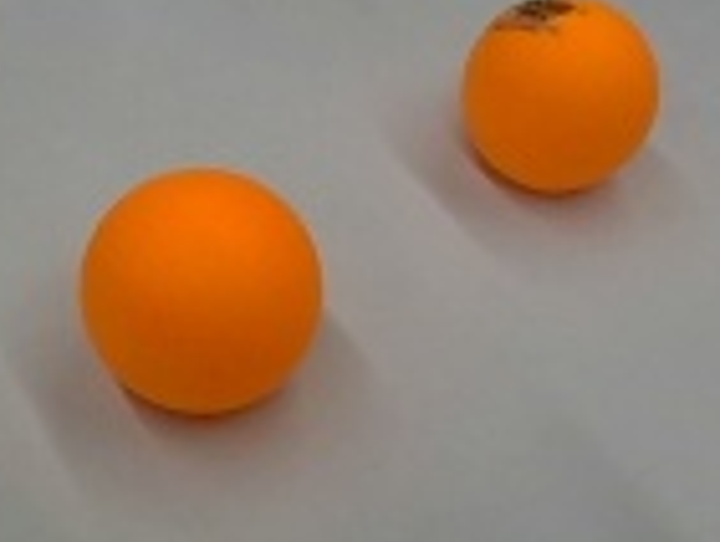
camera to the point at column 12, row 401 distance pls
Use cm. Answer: 18.4
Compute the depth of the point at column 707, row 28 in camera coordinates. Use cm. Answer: 29.3
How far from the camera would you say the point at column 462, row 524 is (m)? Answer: 0.185
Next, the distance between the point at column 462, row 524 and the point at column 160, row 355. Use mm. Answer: 57
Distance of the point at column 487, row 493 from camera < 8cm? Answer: nope
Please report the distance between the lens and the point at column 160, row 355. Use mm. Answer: 169
